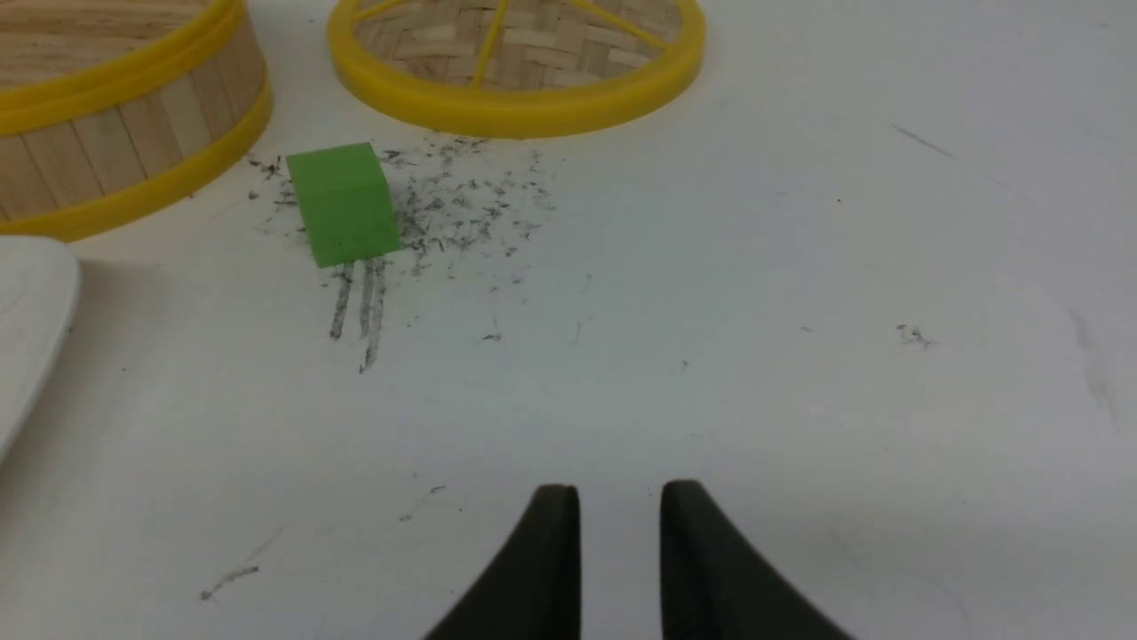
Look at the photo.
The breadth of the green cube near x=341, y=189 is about 1.4 inches.
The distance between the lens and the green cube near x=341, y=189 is 12.4 inches.
